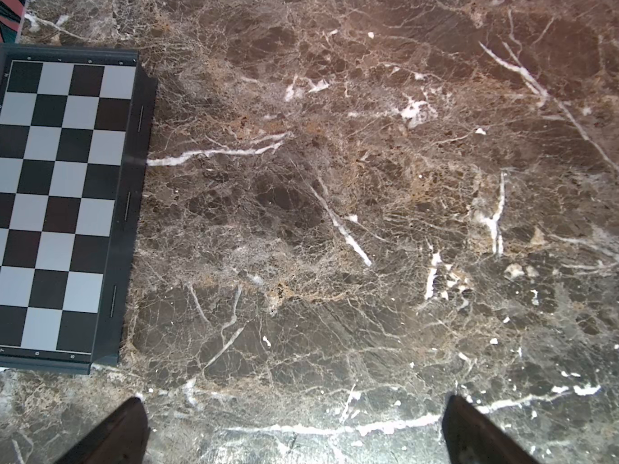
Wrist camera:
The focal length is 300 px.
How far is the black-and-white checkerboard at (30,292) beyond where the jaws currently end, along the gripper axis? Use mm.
128 mm.
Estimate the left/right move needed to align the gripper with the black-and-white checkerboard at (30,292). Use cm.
Left 20.0 cm.
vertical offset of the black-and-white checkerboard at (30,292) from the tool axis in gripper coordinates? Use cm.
Down 5.0 cm.
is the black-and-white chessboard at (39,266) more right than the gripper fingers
No.
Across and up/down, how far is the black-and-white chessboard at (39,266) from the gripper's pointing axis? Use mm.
Left 195 mm; down 35 mm.
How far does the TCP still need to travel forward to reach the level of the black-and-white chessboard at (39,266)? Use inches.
5.5 in.
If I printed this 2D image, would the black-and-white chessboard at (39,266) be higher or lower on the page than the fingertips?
Higher.
